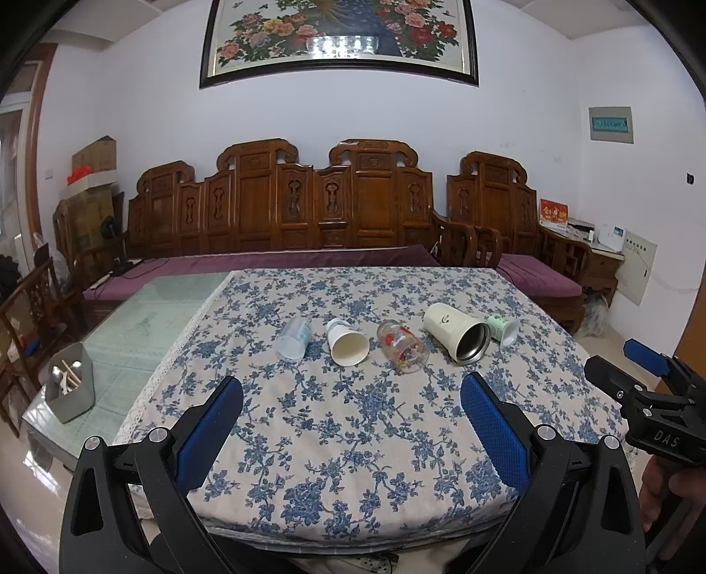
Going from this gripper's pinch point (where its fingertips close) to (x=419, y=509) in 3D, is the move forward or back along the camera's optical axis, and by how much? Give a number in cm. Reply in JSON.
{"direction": "forward", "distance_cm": 11.6}

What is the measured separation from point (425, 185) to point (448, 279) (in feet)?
2.90

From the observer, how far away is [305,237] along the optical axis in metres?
1.52

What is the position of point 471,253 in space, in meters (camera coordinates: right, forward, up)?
(0.483, 1.016, 0.189)

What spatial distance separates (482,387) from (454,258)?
1.18 metres

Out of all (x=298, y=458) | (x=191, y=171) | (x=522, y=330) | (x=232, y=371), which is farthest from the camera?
(x=191, y=171)

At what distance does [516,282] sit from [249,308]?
109.9 cm

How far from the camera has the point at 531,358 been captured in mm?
486

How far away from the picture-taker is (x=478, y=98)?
1287 millimetres

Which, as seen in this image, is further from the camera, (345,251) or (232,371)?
(345,251)

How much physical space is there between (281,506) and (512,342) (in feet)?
1.81

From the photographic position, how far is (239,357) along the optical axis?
0.50 meters

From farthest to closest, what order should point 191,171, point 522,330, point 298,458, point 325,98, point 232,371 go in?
point 191,171 → point 325,98 → point 522,330 → point 232,371 → point 298,458

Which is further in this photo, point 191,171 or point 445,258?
point 191,171

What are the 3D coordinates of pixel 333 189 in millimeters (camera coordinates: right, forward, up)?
(-109, 1474, 640)

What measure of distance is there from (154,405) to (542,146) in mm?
2408

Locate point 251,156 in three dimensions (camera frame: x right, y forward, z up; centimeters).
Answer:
(-60.9, 138.5, 86.2)

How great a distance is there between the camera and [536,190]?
1491mm

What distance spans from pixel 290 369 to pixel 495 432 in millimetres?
439

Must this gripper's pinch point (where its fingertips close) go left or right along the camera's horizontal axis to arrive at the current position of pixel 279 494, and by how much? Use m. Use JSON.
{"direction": "left", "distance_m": 0.089}

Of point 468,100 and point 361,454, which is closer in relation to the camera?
point 361,454

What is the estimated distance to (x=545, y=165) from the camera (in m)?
1.43

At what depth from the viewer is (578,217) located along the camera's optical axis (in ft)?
5.01

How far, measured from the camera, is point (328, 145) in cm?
142.3

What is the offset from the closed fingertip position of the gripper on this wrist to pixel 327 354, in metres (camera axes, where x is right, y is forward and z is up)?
(-0.050, 0.390, -0.071)

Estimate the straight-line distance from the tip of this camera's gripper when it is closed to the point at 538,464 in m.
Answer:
0.09

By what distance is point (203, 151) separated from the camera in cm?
137.1
